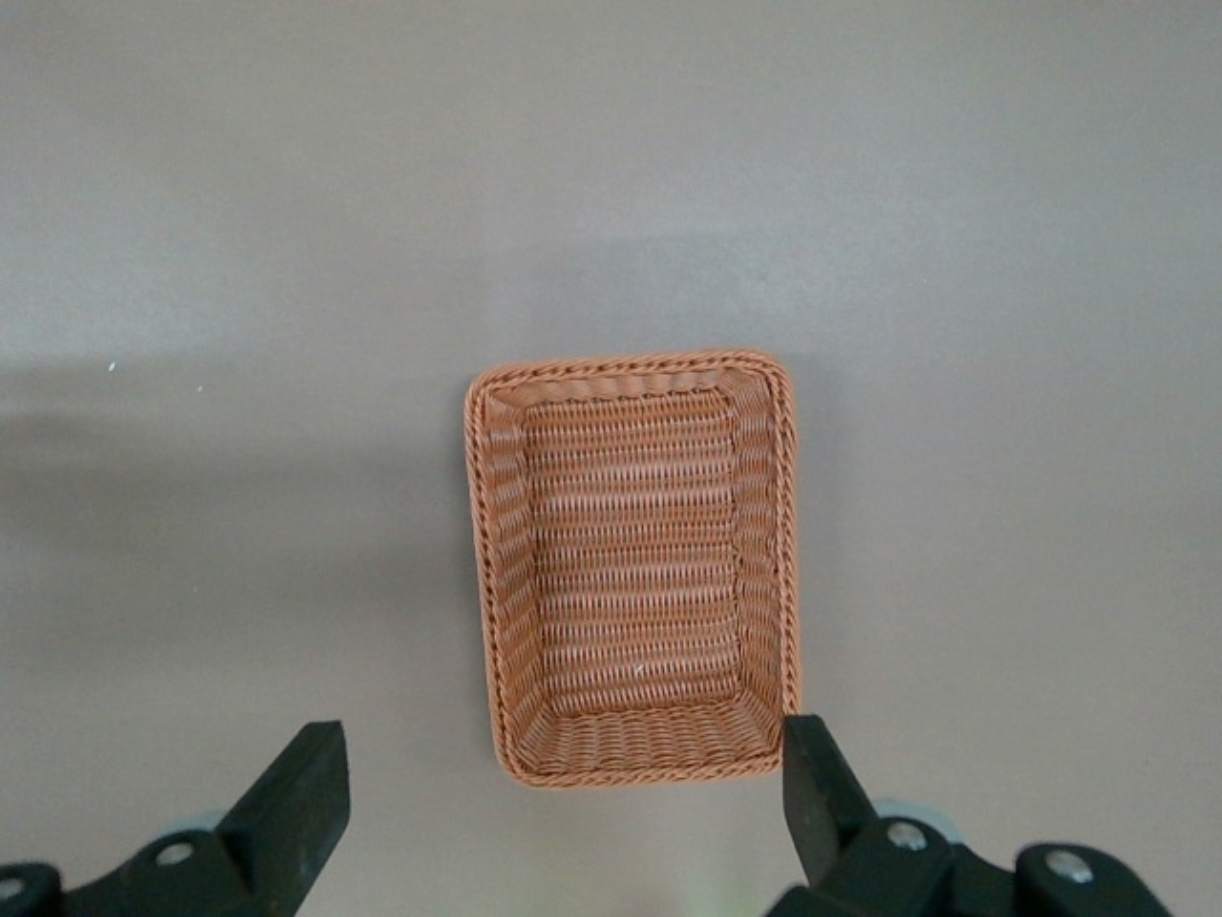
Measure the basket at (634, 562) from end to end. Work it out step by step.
Physical size ≈ 33.3 cm
Edge pixels: (624, 357), (656, 780)
Size in pixels = √((656 − 624)² + (780 − 357)²) = 424 px
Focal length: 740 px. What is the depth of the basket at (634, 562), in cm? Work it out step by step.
Distance = focal length × physical size ÷ size in pixels = 740 × 33.3 ÷ 424 = 58.1 cm
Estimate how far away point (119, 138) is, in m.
0.571
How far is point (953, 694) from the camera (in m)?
0.635
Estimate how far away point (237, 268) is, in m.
0.585
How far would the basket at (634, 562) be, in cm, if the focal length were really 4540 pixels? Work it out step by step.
Distance = focal length × physical size ÷ size in pixels = 4540 × 33.3 ÷ 424 = 356.6 cm
